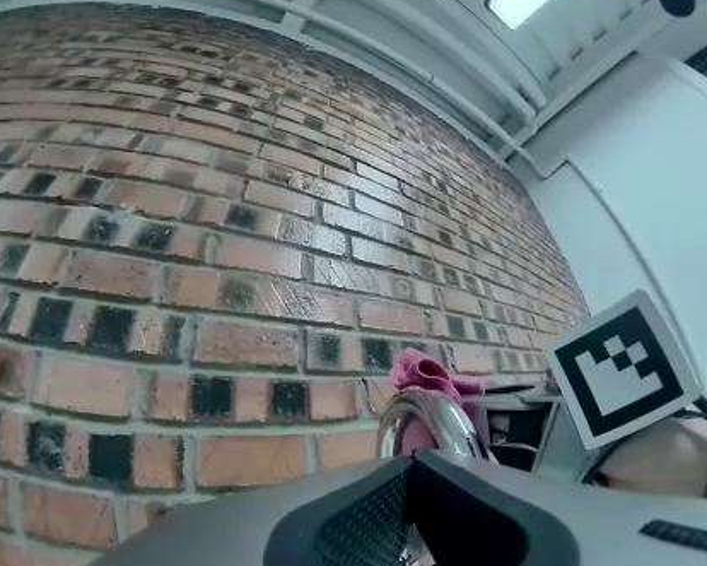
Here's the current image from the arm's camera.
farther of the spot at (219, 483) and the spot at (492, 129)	The spot at (492, 129).
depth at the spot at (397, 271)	44.9 centimetres.
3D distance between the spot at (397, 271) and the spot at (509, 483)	40.4 centimetres.
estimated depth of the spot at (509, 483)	5.5 centimetres.
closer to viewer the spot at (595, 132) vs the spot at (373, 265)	The spot at (373, 265).
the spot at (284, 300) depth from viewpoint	32.7 centimetres.
